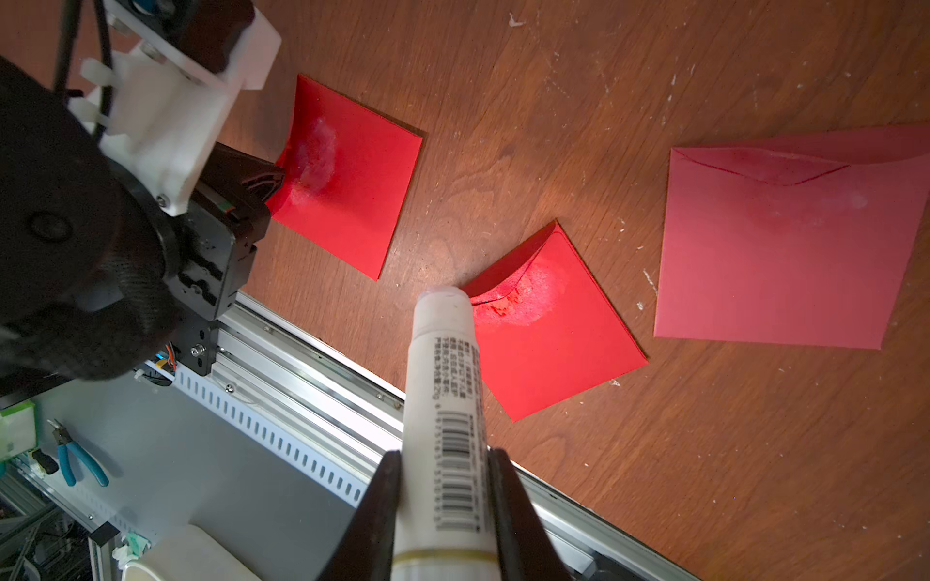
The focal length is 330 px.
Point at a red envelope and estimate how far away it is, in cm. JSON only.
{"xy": [792, 216], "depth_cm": 17.4}
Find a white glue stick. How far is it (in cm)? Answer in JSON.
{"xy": [443, 531], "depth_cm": 6.6}
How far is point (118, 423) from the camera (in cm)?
44.2
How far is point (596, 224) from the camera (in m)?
0.204
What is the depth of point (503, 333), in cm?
24.2
